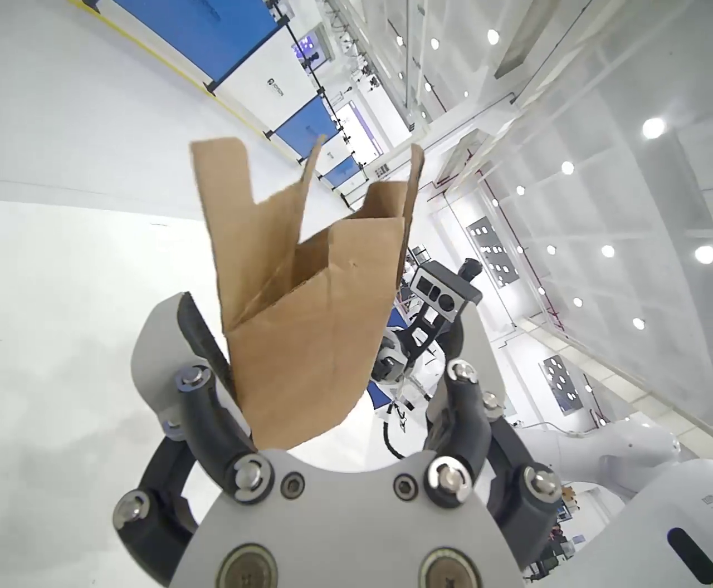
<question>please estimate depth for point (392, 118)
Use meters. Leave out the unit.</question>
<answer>6.30</answer>
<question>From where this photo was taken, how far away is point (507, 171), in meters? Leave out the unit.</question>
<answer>5.88</answer>
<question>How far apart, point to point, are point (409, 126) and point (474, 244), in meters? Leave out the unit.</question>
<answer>3.37</answer>
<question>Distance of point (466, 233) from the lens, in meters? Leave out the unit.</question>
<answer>7.03</answer>
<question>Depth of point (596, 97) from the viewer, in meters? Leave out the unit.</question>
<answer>3.34</answer>
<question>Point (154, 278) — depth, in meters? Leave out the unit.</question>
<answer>0.34</answer>
